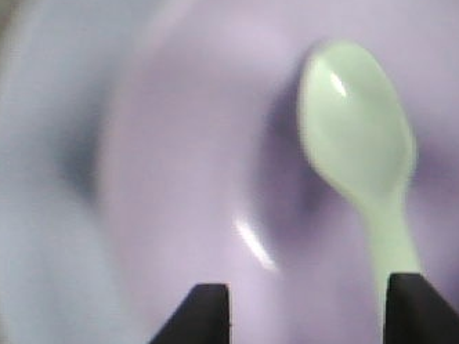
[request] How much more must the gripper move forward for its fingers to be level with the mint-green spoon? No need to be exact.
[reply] About 4 inches
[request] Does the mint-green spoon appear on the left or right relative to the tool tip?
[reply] Right
